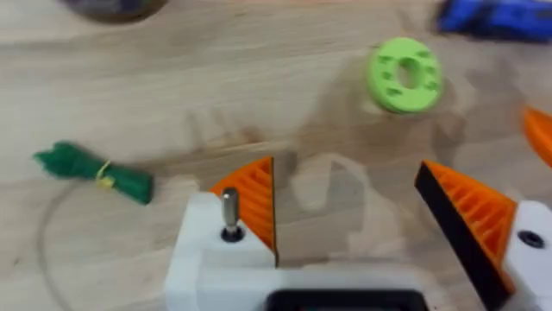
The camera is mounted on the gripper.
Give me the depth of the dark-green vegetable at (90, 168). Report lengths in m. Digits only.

0.289

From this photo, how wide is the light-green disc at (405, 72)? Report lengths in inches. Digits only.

3.6

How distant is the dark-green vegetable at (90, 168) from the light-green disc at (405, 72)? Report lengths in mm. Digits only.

366

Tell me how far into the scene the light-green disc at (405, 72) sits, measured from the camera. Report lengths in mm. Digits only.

389

